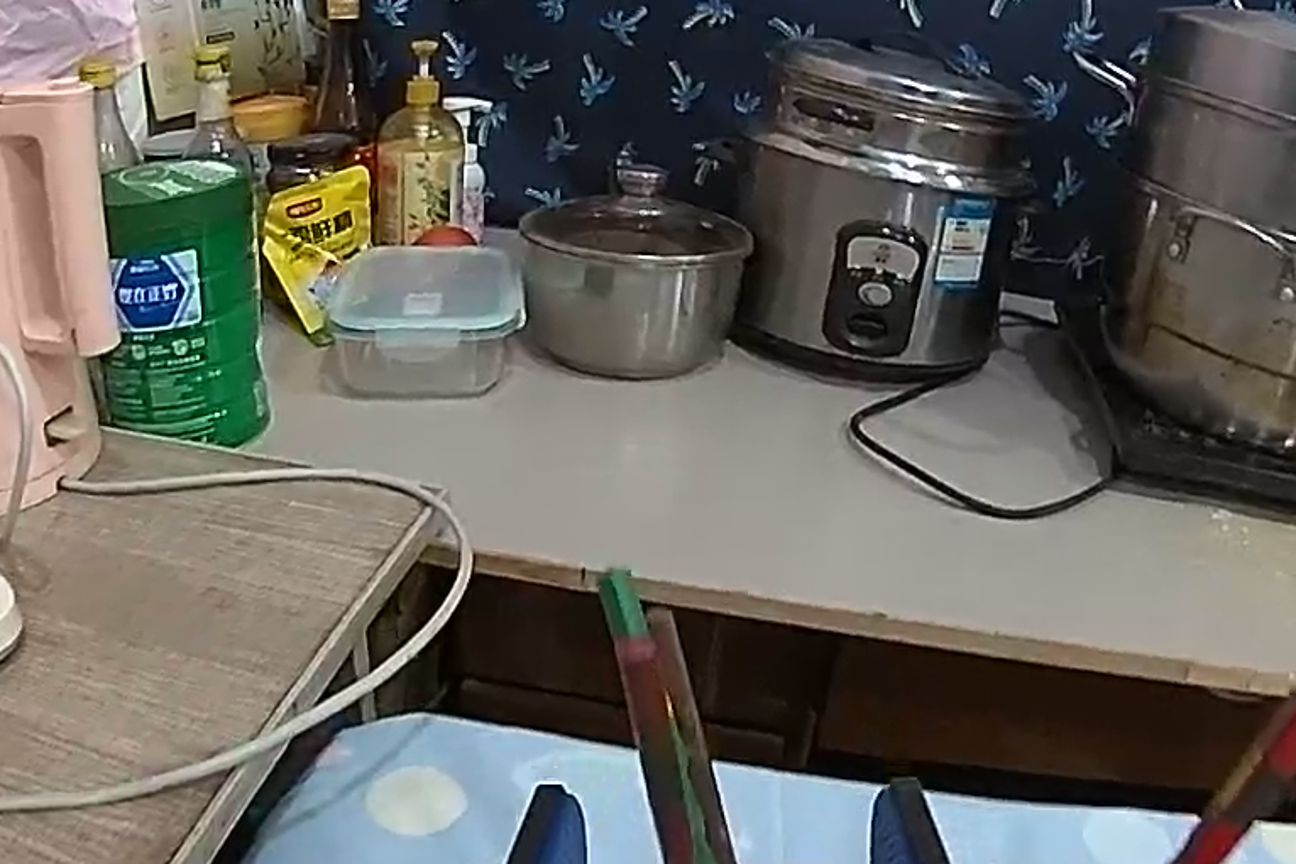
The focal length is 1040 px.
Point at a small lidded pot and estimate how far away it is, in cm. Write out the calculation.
Position in the image: (630, 288)
Edges: (523, 273), (741, 273)
Span in pixels = 741 - 523 = 218 px
True span ≈ 17.1 cm
Depth = focal length × true span / span in pixels = 1040 × 17.1 / 218 = 81.6 cm
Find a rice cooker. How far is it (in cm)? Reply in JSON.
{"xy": [875, 237], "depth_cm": 77.4}
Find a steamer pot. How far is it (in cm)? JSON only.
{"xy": [1281, 237], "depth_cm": 63.6}
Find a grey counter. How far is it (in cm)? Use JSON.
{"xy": [723, 491], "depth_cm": 67.5}
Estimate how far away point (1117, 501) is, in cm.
73.1
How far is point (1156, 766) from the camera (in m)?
0.735
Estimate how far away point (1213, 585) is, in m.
0.645
